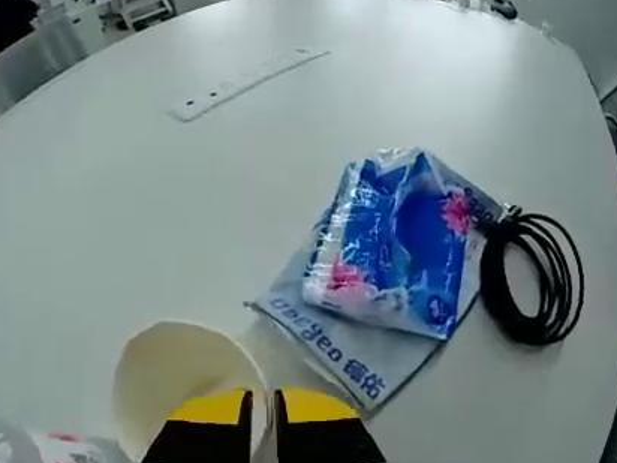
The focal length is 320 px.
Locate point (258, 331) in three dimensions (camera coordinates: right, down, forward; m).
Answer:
(-0.033, 0.067, 0.202)

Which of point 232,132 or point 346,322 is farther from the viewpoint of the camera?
point 232,132

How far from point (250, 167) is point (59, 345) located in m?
0.240

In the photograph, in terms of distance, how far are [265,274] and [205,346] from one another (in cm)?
11.6

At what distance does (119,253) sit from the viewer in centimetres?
23.7

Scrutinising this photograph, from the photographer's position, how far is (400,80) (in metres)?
0.429

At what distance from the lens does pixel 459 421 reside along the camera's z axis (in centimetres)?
16.4

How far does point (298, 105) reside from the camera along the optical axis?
371 mm

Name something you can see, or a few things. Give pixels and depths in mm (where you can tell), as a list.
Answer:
- blue tissue packet (397, 241): 196 mm
- coiled black cable (532, 280)
- cream paper cup (177, 370): 116 mm
- white power strip (247, 84): 409 mm
- white table (120, 209): 268 mm

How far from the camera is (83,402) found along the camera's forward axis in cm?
15.9

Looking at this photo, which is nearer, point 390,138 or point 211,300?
point 211,300

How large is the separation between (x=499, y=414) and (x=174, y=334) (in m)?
0.215

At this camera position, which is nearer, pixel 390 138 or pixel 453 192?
pixel 453 192

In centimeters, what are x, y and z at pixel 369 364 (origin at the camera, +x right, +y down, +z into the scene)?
(3.9, 8.0, 17.8)

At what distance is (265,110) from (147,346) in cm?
32.1

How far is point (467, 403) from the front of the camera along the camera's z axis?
172 mm

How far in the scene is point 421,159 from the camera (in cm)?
23.5

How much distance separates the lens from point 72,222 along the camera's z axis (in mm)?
258
